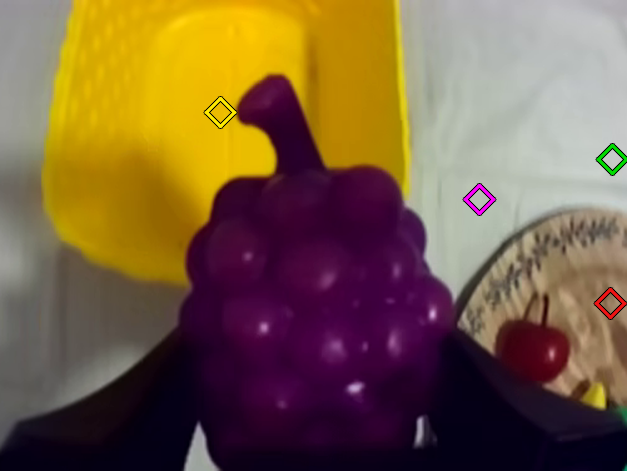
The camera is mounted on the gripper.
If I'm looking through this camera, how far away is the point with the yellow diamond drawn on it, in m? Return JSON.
{"value_m": 0.349}
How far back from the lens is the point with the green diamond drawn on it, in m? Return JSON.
{"value_m": 0.397}
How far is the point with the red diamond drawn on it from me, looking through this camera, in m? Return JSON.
{"value_m": 0.377}
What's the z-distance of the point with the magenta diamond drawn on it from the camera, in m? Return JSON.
{"value_m": 0.371}
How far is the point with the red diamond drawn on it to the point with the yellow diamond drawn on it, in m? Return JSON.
{"value_m": 0.372}
